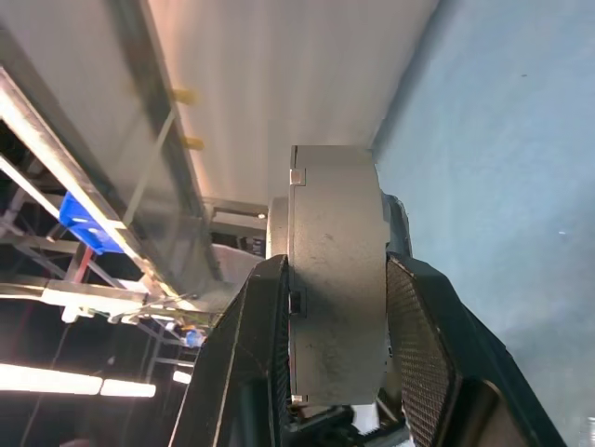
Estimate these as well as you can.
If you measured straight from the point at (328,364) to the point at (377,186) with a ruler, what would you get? ~2.0 inches
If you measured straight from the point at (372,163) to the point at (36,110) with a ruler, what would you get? ~14.7 inches
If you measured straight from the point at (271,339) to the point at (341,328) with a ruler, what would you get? ~1.3 inches
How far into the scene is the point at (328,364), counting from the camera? ~3.8 inches
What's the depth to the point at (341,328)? ~3.7 inches
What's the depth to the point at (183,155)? ~31.6 inches
